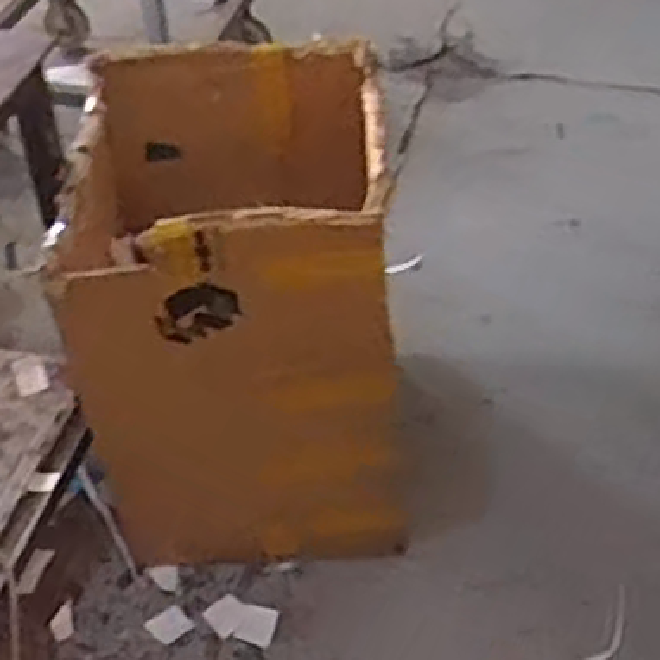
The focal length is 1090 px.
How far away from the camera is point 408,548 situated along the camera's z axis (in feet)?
5.735

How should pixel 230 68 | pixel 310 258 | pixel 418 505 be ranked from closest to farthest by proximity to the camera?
pixel 310 258 → pixel 230 68 → pixel 418 505

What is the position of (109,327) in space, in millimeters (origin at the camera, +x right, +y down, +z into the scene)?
(-288, -3, 1409)

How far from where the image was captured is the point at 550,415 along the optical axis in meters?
1.976

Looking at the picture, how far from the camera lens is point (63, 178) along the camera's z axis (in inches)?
56.93

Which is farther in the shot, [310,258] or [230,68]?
[230,68]

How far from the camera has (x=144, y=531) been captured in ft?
5.643

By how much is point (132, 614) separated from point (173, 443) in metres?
0.283

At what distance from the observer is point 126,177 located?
176.7 cm

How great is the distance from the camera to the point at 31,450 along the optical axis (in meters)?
1.649

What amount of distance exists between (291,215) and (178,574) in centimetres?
70.0

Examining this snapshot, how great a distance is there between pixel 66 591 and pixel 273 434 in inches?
16.67

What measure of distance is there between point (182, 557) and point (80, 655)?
22.1 cm

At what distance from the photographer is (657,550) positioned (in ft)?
5.642

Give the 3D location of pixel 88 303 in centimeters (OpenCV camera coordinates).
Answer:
(-30.7, -3.4, 137.0)

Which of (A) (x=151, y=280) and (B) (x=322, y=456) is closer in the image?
(A) (x=151, y=280)

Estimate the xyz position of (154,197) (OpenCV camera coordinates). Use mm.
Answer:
(-293, -221, 1797)

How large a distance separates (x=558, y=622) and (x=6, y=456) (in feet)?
2.823

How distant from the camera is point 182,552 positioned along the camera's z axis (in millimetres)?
1737

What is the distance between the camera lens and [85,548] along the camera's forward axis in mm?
1749

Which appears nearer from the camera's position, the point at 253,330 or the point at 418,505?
the point at 253,330

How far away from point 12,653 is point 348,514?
0.539 metres

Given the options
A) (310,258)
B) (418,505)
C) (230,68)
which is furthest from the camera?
(418,505)
